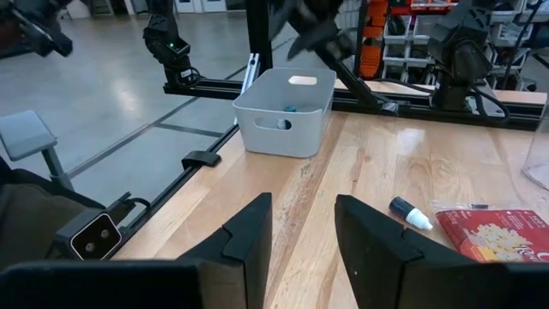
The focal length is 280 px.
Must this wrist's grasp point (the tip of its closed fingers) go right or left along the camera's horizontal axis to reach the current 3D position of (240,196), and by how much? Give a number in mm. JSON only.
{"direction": "left", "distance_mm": 57}

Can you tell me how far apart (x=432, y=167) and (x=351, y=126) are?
0.528 feet

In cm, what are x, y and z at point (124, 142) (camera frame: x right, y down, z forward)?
(-125.1, -11.9, 228.5)

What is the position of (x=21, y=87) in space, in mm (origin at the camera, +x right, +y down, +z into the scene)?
(-3385, -912, 3656)

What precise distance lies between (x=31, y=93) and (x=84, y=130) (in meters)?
1.696

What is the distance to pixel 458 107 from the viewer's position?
1.600ft

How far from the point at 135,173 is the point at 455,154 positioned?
193.6 centimetres

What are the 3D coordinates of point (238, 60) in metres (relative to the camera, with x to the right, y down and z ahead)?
(-0.457, -1.194, 3.446)

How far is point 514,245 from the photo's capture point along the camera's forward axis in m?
0.264

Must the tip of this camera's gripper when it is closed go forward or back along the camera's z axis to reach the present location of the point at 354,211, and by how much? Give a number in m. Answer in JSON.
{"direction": "back", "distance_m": 0.023}

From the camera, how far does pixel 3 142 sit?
0.686 meters

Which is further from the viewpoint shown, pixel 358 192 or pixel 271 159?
pixel 271 159

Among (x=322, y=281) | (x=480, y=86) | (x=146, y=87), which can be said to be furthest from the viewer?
(x=146, y=87)

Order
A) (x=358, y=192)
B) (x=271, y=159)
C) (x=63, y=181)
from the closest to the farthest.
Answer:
(x=358, y=192) → (x=271, y=159) → (x=63, y=181)

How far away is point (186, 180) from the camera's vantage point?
0.408 meters

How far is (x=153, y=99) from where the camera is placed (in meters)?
3.051

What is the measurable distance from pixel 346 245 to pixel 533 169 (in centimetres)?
41.3

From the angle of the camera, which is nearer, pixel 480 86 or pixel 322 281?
pixel 322 281

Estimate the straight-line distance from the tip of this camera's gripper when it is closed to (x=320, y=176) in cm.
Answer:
29.0

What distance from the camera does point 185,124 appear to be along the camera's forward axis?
2475 millimetres

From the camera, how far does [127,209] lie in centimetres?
32.5

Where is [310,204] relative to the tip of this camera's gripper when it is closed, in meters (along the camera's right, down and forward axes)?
(0.034, 0.042, 0.241)

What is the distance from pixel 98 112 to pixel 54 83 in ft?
5.090

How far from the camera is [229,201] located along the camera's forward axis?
0.364m

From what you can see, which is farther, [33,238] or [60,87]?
[60,87]

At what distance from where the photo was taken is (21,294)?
0.119ft

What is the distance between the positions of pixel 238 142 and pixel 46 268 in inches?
17.86
